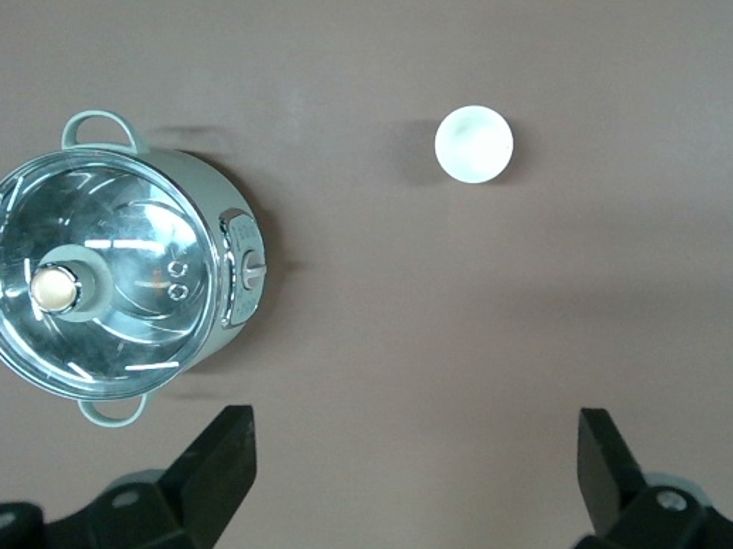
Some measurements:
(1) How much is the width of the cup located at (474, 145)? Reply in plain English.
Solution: The real width of the cup located at (474, 145) is roughly 8.0 centimeters.
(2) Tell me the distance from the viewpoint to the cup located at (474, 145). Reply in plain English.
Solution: Judging by eye, the cup located at (474, 145) is 57.2 centimeters from the camera.
